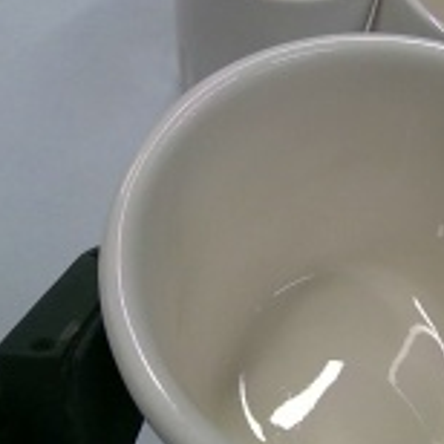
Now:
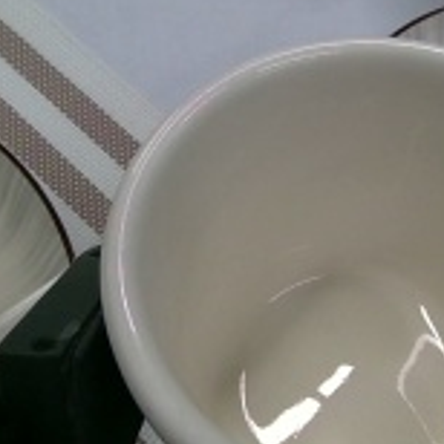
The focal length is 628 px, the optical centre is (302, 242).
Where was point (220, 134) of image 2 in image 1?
moved
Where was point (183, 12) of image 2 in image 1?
hidden
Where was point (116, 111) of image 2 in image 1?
out of view
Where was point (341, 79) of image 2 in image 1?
moved
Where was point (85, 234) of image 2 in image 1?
out of view
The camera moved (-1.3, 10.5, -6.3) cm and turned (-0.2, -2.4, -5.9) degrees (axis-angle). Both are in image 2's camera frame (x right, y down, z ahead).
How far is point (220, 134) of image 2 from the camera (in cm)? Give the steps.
In image 1: it moved, so can't triangulate
Depth ≈ 8.5 cm
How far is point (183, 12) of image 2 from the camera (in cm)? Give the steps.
In image 1: hidden, so can't triangulate
Depth ≈ 25.4 cm
